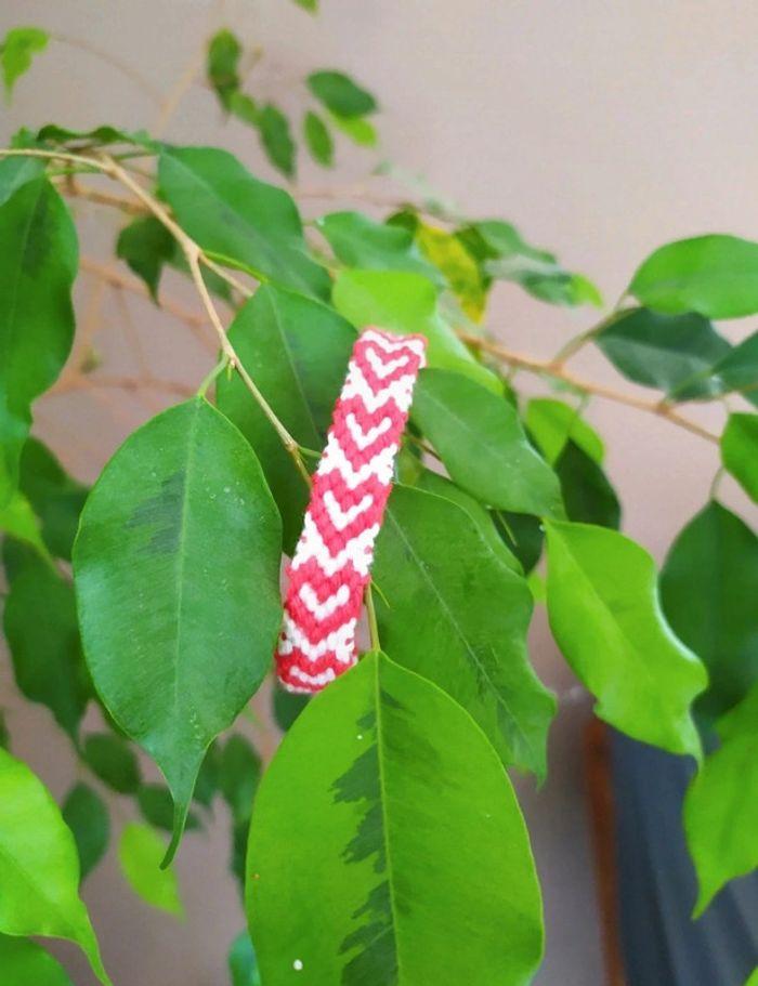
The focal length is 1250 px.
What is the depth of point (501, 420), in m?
0.277
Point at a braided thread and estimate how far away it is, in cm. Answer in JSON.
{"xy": [348, 511], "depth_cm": 22.7}
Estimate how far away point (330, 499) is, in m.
0.227
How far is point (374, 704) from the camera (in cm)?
22.4
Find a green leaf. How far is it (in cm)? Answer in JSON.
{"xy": [178, 587], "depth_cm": 21.6}
